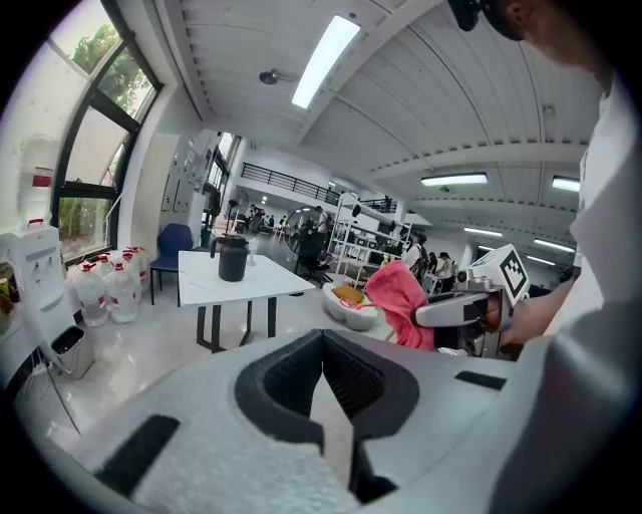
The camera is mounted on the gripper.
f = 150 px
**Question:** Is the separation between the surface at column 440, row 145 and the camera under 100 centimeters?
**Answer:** nope

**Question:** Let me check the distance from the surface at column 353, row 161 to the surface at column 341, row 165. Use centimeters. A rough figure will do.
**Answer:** 30 centimeters

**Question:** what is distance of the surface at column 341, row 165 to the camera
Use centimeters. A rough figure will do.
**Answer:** 318 centimeters

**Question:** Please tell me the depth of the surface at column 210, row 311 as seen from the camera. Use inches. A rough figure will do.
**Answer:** 54 inches

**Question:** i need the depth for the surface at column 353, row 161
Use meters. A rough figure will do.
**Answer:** 3.15 meters

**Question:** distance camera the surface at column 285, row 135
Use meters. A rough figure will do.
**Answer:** 2.50 meters

